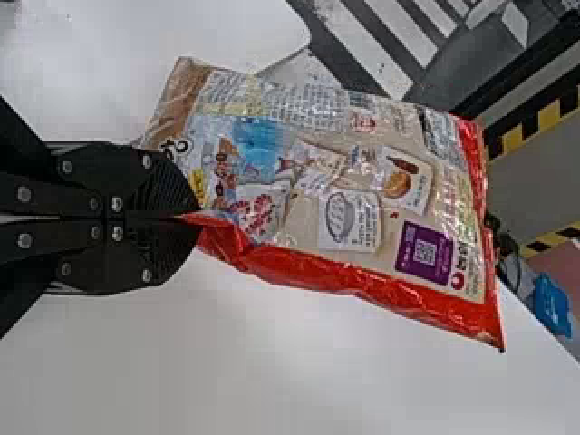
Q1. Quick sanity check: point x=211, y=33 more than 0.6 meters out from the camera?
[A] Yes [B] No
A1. B

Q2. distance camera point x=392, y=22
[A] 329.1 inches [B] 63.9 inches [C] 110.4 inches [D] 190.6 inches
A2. C

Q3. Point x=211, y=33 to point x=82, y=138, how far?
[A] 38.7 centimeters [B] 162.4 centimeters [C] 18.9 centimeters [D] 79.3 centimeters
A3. C

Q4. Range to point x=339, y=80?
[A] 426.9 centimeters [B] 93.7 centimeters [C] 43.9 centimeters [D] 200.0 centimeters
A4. D

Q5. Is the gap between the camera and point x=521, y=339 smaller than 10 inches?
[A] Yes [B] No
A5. B

